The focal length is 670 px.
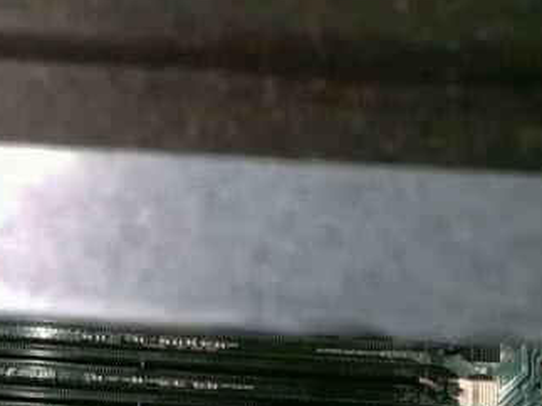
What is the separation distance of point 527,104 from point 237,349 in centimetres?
15.2

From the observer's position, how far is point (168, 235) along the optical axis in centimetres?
2.5

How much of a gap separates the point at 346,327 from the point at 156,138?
10 millimetres

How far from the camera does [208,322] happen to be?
0.083 ft

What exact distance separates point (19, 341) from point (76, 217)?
0.158 metres

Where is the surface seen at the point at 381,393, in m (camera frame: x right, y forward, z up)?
(0.028, 0.172, -0.048)

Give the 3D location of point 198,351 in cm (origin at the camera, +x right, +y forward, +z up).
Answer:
(-1.8, 17.0, -3.7)

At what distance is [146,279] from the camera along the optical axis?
2.5cm

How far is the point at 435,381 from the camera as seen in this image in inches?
6.62

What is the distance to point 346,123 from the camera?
0.084ft

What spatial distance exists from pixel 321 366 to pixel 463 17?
154 mm

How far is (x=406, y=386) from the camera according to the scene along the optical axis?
171 mm

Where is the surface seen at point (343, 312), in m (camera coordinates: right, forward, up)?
(0.003, 0.026, -0.004)

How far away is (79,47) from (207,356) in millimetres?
152

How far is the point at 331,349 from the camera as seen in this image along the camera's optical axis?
0.564 feet

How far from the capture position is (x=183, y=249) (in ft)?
0.083

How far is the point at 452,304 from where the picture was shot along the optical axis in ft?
0.084
